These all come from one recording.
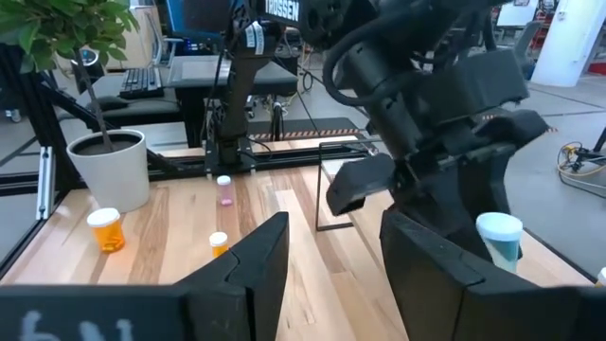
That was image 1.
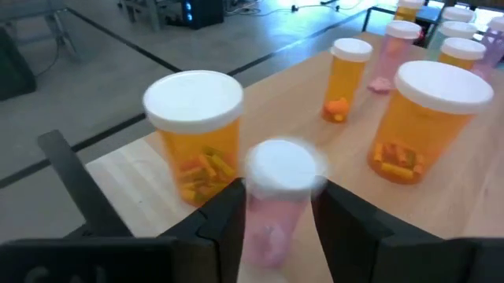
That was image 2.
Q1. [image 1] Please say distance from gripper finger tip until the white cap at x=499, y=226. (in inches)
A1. 6 inches

